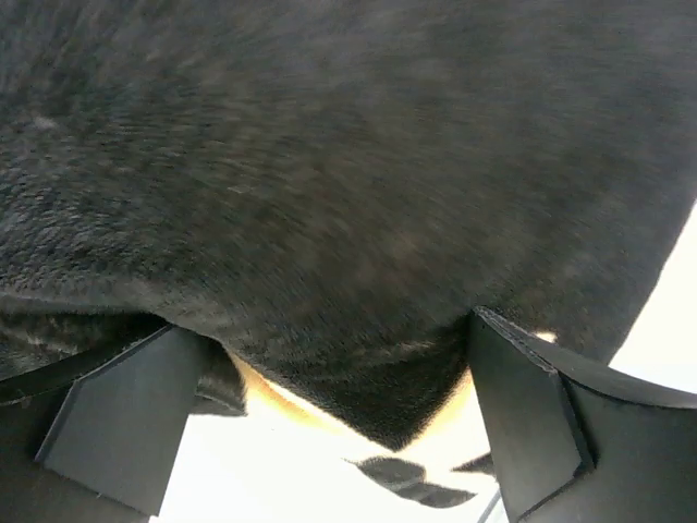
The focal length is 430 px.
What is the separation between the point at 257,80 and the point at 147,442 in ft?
0.305

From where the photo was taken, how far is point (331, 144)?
10.4 centimetres

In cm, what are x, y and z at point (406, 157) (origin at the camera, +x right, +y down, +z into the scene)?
(1.5, -2.9, 11.4)

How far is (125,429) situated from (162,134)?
68mm

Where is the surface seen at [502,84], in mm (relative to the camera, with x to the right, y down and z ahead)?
(45, -54, 125)

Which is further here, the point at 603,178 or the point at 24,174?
the point at 603,178

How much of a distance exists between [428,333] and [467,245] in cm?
2.9

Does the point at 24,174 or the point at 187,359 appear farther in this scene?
the point at 187,359

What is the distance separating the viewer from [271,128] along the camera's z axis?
9.8 cm

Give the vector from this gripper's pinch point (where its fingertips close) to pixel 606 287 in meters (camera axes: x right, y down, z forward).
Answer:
(0.101, -0.009, 0.008)

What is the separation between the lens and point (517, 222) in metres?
0.135

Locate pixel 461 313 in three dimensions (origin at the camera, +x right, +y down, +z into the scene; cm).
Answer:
(3.4, 1.4, 13.2)

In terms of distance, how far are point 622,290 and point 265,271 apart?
13.7 cm

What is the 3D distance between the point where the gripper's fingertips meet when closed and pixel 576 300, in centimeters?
8.8

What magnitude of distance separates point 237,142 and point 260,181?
1.0 cm

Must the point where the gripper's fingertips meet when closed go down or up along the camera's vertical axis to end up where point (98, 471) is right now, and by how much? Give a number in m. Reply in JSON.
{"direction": "down", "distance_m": 0.026}

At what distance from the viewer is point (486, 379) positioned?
0.127 meters

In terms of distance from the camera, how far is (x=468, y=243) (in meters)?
0.127

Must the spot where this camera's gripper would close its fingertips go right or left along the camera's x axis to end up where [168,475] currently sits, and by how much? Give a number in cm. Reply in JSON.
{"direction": "left", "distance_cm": 4.7}

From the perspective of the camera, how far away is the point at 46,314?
96mm

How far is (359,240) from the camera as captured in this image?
0.111 m

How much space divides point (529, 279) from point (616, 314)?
0.049m

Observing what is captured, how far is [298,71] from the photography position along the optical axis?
9.7cm

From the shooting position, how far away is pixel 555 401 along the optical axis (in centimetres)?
8.4

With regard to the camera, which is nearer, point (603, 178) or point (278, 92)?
point (278, 92)
